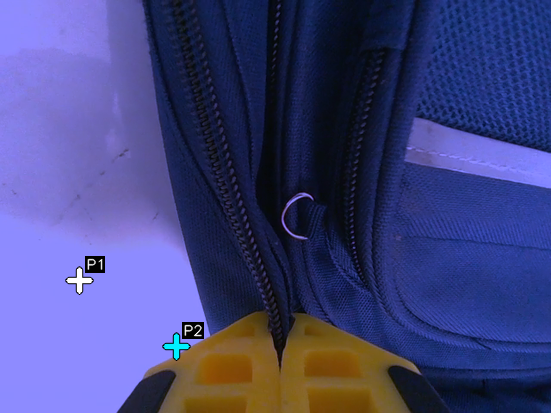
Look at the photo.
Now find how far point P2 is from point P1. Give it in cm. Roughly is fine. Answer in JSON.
{"answer_cm": 4}
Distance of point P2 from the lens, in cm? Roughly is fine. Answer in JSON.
{"answer_cm": 12}
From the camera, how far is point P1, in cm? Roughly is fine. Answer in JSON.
{"answer_cm": 10}
